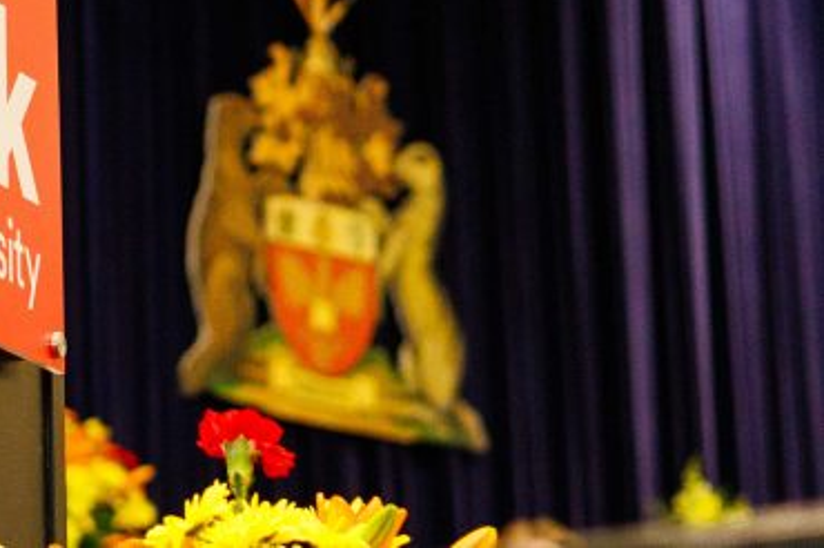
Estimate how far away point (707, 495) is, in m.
17.141
